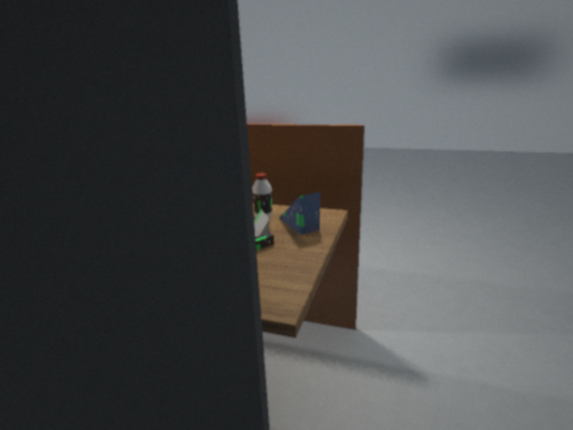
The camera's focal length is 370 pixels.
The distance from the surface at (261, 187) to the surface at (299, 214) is 169 mm.
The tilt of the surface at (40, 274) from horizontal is 90 deg.
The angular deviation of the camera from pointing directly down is 68 deg.
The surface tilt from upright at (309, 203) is 0 deg.
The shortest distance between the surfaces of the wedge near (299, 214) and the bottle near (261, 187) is 25 mm.
